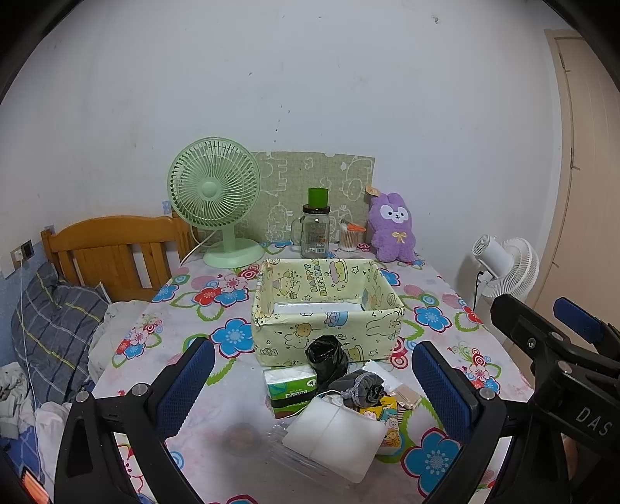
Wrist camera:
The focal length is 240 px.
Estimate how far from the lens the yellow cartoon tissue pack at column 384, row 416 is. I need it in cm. 22.4 cm
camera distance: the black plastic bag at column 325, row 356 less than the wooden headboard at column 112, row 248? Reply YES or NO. YES
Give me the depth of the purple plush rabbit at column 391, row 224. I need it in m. 0.638 m
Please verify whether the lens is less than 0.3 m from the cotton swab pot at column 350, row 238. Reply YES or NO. NO
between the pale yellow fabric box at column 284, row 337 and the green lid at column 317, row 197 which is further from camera the green lid
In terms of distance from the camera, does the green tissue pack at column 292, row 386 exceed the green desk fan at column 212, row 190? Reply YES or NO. NO
